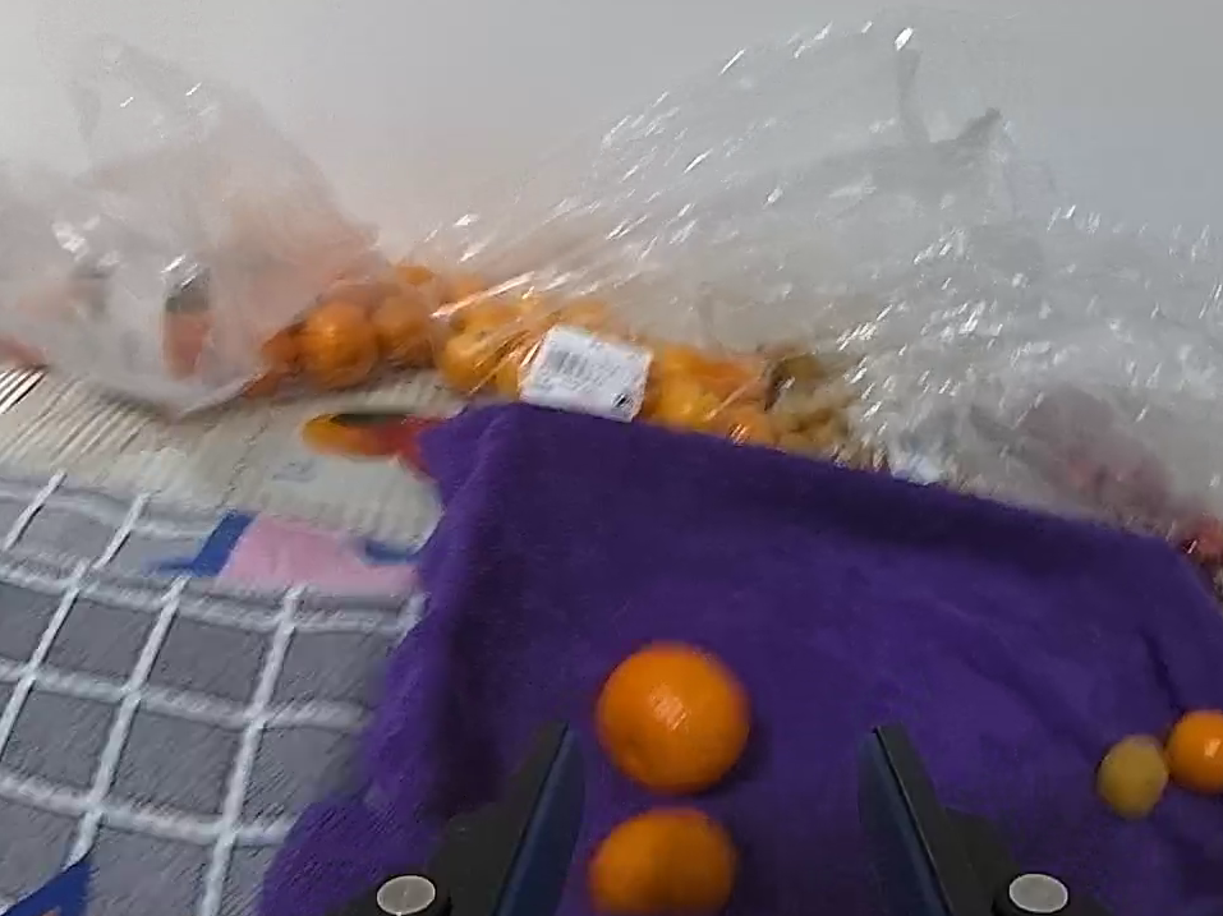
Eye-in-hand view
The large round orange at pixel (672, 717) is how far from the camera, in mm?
about 196 mm
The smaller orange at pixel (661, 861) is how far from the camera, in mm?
about 167 mm
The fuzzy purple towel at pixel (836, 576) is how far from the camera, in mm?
about 312 mm
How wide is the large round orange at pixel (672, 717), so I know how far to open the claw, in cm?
about 4.1 cm
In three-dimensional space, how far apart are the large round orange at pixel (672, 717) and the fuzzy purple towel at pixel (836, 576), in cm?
about 13.3 cm
